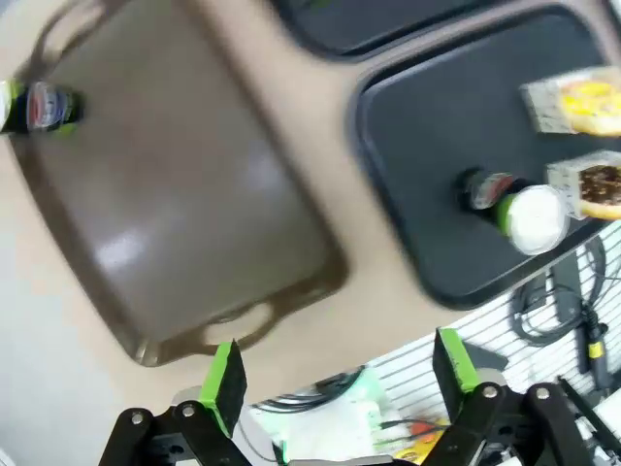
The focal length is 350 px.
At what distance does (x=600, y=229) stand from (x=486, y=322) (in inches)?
10.61

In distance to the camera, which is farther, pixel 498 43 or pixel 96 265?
pixel 96 265

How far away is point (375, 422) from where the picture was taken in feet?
1.834

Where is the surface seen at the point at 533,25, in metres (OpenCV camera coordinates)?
(0.233, -0.243, 0.271)

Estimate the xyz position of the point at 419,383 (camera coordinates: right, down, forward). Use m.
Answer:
(0.185, 0.241, 0.586)

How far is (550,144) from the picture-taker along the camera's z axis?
0.314 meters

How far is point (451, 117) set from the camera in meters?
0.308

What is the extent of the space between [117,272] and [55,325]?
0.520 ft

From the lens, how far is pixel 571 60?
0.921ft

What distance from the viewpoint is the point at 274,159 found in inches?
12.53

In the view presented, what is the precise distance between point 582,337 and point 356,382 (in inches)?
19.36

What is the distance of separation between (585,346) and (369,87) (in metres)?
0.691

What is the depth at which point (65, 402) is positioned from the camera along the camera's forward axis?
43.6 centimetres

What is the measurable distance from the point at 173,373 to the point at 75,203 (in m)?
0.239

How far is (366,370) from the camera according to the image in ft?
1.842

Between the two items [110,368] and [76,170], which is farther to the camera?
[110,368]

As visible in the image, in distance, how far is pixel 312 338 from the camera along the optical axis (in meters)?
0.383

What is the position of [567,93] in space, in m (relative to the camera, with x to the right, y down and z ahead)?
(0.237, -0.149, 0.249)

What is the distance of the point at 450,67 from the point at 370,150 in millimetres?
119

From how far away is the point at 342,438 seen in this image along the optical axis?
51.3 centimetres

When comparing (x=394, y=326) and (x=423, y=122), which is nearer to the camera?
(x=423, y=122)
